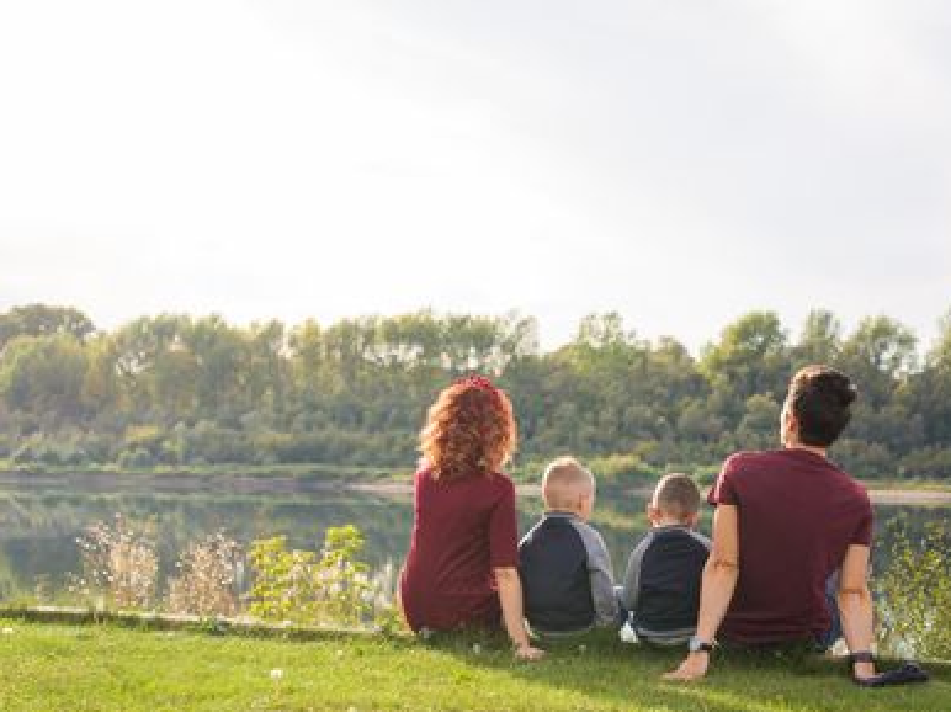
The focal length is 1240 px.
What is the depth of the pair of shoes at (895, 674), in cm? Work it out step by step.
Opposite edges: (853, 680), (926, 672)
True size ~ 35.0 cm
Size in the image = sqrt((926 - 853)**2 + (680 - 672)**2) = 73 px
Distance from the camera = focal length * true size / size in the image = 1240 * 35.0 / 73 = 594.5 cm
